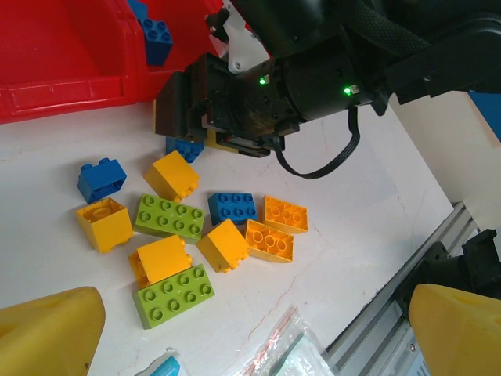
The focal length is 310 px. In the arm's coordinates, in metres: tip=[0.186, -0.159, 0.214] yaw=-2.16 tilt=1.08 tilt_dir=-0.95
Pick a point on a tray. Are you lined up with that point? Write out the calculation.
Tray: pixel (63, 94)
Where the gripper would land if lowered vertically: (118, 339)
Error right in the image ≈ -0.090 m
Error up in the image ≈ 0.184 m
Image right, in the arm's axes = (cos(yaw), sin(yaw)) = (cos(-2.16), sin(-2.16)) = (-0.556, -0.831)
Image up, in the arm's axes = (-sin(yaw), cos(yaw)) = (0.831, -0.556)
Move = error right × image right + error up × image up = -0.090 × (-0.556, -0.831) + 0.184 × (0.831, -0.556) = (0.203, -0.028) m
New position = tip + move = (0.186, -0.159) + (0.203, -0.028) = (0.389, -0.187) m
Distance to move = √(0.203² + (-0.028)²) = 0.205 m
Lined up (within 0.02 m)? 0.205 ≥ 0.02, so no
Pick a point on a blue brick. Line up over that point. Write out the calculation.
Blue brick: pixel (155, 35)
Where the gripper would land if lowered vertically: (118, 339)
Error right in the image ≈ -0.030 m, ignoring height (the point only appears right of the landing spot because of the viewpoint)
Error up in the image ≈ 0.301 m
Image right, in the arm's axes = (cos(yaw), sin(yaw)) = (cos(-2.16), sin(-2.16)) = (-0.556, -0.831)
Image up, in the arm's axes = (-sin(yaw), cos(yaw)) = (0.831, -0.556)
Move = error right × image right + error up × image up = -0.030 × (-0.556, -0.831) + 0.301 × (0.831, -0.556) = (0.267, -0.142) m
New position = tip + move = (0.186, -0.159) + (0.267, -0.142) = (0.453, -0.301) m
Distance to move = √(0.267² + (-0.142)²) = 0.302 m
Lined up before the move (within 0.02 m)? 0.302 ≥ 0.02, so no
